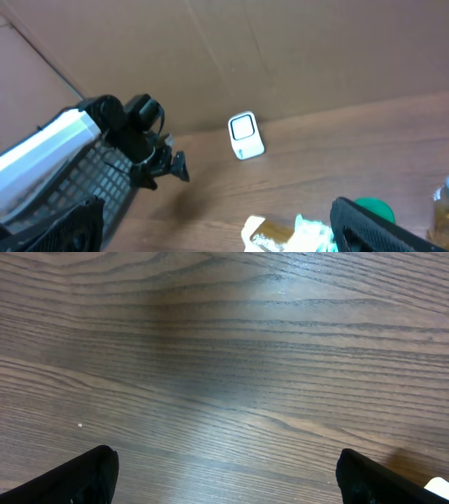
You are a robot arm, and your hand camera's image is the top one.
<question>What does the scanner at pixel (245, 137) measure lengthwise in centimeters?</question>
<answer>14.4 cm</answer>
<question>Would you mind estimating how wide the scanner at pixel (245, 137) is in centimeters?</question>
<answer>8.8 cm</answer>
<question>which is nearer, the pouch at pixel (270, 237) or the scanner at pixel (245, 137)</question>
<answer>the pouch</answer>
